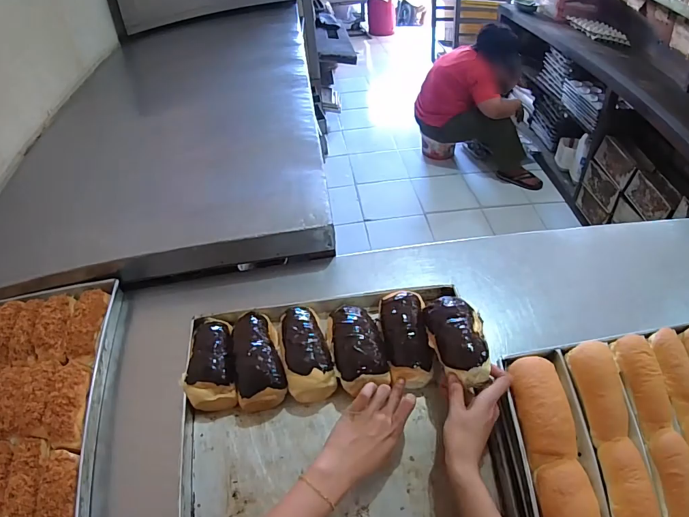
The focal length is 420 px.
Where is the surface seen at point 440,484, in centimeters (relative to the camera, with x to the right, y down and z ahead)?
(11.8, 27.1, 44.6)

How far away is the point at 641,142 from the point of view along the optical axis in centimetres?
144.1

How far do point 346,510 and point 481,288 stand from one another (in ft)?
1.30

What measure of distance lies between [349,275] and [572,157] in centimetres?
175.0

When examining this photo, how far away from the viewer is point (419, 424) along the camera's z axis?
504 mm

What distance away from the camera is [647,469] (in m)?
0.34

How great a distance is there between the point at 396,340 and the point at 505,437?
0.19 m

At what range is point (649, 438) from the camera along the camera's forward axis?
1.257ft

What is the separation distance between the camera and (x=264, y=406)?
20.20 inches

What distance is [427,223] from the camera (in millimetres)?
1843

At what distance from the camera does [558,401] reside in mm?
416

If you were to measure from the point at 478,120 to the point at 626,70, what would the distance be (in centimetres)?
77.9

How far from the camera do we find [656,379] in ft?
1.35

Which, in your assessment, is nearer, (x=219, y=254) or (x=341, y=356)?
(x=341, y=356)

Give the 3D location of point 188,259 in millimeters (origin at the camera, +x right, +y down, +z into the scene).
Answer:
(-267, -2, 687)

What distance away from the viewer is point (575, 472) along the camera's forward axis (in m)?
0.36

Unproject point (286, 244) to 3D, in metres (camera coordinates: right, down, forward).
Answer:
(-0.093, -0.023, 0.667)

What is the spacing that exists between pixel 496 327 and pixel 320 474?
352 mm

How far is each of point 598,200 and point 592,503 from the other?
166.0 cm
